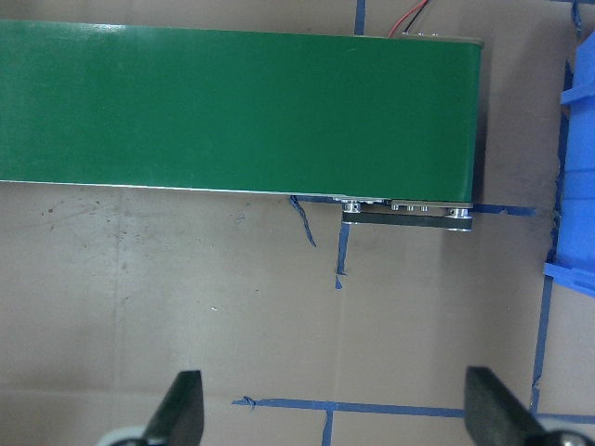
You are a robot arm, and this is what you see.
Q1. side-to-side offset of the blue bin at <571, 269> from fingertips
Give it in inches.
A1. right by 10.5 in

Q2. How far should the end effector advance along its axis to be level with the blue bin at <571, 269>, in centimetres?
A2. 28.2 cm

